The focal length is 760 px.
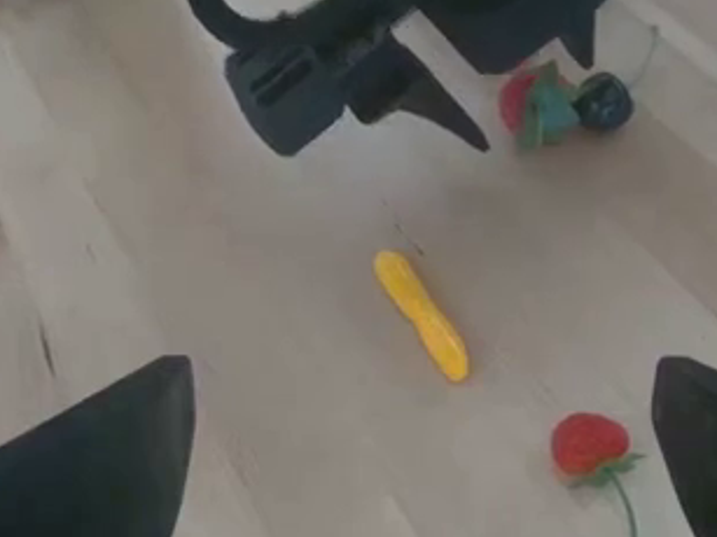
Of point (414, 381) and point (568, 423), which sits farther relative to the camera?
point (414, 381)

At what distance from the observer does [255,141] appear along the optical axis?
1.258 feet

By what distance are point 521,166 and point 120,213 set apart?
19.9 cm

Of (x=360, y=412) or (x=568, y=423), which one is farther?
(x=360, y=412)

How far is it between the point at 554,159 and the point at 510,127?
2.5 cm

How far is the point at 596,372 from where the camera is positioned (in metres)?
0.29

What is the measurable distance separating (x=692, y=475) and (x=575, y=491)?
0.19 meters

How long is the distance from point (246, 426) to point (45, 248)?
0.15 meters

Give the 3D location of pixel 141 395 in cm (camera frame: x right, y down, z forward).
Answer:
(-2.5, 1.5, 8.8)

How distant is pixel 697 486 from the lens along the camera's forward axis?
3.75 inches

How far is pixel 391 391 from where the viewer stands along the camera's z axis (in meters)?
0.30

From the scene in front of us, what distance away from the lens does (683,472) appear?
9.8 centimetres

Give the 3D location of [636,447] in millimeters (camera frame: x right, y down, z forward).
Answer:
(101, 65, 273)

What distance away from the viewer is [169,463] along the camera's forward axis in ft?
0.30

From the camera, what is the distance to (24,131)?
16.78 inches

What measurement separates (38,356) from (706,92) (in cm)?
32.9

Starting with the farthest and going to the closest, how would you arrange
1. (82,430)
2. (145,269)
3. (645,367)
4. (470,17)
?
(145,269), (645,367), (470,17), (82,430)

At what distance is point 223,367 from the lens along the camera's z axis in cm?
32.8

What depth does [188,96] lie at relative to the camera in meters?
0.41

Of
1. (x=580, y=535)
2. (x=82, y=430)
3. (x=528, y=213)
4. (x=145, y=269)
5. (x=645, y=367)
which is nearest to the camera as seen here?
(x=82, y=430)

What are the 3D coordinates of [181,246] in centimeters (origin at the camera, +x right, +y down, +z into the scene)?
(-8.5, -1.1, 36.3)

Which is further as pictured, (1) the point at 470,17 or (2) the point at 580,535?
(2) the point at 580,535

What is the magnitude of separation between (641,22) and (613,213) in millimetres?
110
